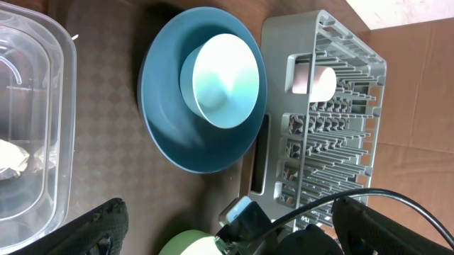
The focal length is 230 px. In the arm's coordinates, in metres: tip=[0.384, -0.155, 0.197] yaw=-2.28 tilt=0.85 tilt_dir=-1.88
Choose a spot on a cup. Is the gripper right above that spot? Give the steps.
Cup: pixel (220, 69)
Spot straight below the gripper: (83, 137)
Offset right in the image ~ 0.181 m
Offset up in the image ~ 0.079 m
Image right, in the arm's axes = (cos(yaw), sin(yaw)) = (cos(-2.28), sin(-2.28)) = (-0.651, -0.759)
Image up, in the arm's axes = (-sin(yaw), cos(yaw)) = (0.759, -0.651)
Move = offset right * image right + offset up * image up = 0.181 * (-0.651, -0.759) + 0.079 * (0.759, -0.651) = (-0.058, -0.189) m
Goal = tip + move = (0.384, -0.155) + (-0.058, -0.189) = (0.326, -0.344) m
Distance to move = sqrt((-0.058)**2 + (-0.189)**2) = 0.198 m
Lined up (within 0.02 m)? 0.198 >= 0.02, so no
